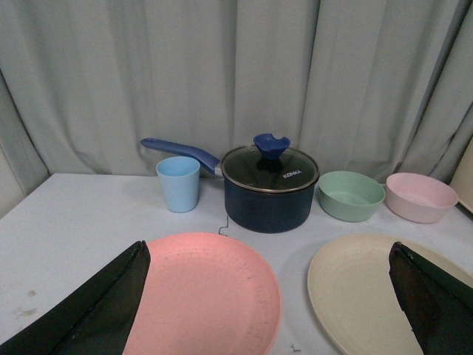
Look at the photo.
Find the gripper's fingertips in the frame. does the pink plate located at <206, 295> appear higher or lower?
Lower.

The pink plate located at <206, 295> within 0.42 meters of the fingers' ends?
Yes.

